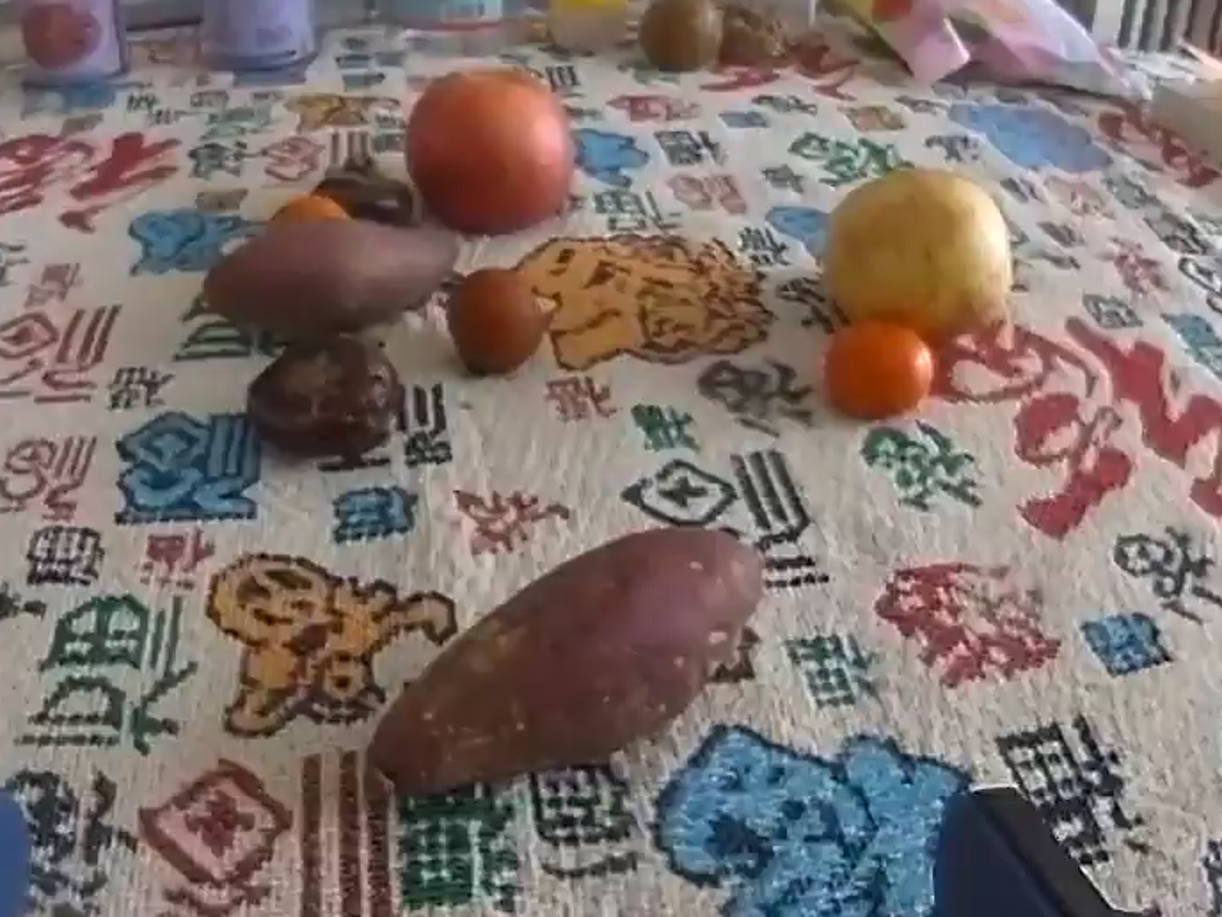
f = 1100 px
The longest side of the sweet potato near (x=601, y=647) is approximately 9 centimeters.
The estimated width of the sweet potato near (x=601, y=647) is 4 centimeters.
